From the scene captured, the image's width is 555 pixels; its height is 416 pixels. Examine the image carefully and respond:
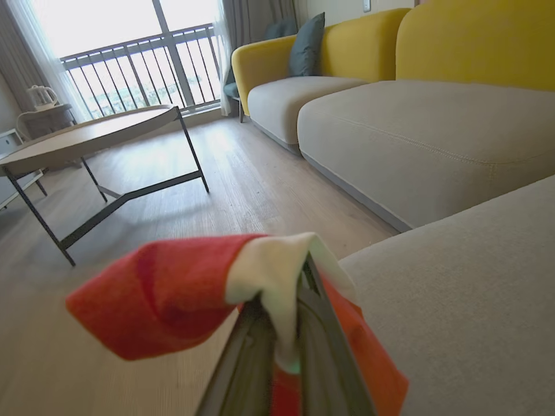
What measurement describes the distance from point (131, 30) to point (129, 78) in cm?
51.8

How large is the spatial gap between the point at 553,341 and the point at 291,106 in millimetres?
1597

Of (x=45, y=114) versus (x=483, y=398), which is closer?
(x=483, y=398)

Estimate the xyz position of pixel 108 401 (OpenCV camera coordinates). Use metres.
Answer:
(-0.385, 0.443, 0.651)

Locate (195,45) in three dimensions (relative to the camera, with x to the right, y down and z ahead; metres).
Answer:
(-1.021, -2.004, 3.544)

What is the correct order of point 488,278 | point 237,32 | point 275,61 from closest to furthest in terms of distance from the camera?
point 488,278 < point 275,61 < point 237,32

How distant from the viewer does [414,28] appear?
1.321 m

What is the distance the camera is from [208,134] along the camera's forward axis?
2861 mm

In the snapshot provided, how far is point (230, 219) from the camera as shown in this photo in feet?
4.188

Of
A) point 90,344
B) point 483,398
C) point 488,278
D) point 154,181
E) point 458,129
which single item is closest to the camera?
point 483,398

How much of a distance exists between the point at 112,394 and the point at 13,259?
1.182 meters

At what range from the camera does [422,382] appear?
0.220m

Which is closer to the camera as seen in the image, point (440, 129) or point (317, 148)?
point (440, 129)

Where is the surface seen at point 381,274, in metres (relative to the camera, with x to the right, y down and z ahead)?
(0.119, 0.076, 0.328)

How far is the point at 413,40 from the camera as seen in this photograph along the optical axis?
1.361 m

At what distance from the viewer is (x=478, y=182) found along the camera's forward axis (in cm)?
53.4

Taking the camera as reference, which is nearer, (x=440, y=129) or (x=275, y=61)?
(x=440, y=129)

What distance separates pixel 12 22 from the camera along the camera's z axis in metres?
2.660

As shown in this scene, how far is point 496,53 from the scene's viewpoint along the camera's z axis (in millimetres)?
966

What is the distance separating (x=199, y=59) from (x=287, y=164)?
2728mm

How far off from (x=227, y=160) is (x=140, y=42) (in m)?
2.408

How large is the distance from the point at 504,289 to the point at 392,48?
5.560 ft

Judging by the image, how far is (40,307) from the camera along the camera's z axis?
3.353 feet
